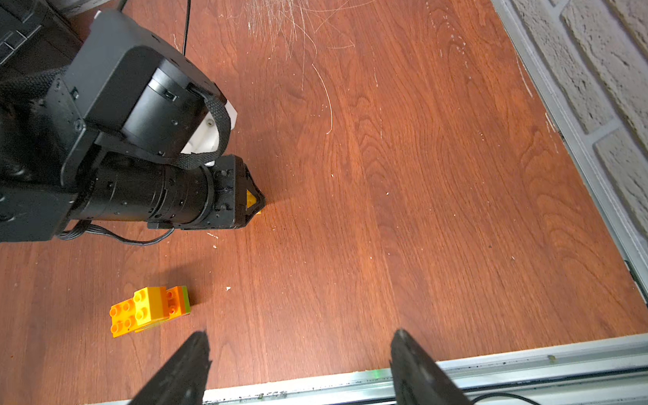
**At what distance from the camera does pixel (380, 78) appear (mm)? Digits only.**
375

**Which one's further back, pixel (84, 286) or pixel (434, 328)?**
pixel (84, 286)

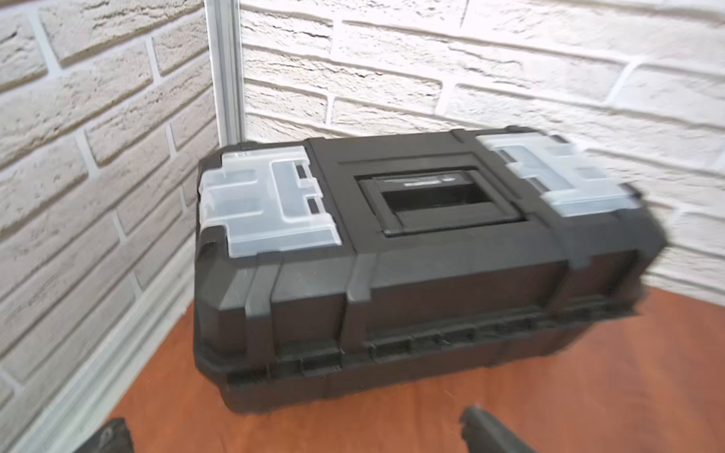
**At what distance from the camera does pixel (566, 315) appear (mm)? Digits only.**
346

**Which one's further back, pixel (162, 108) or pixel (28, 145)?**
pixel (162, 108)

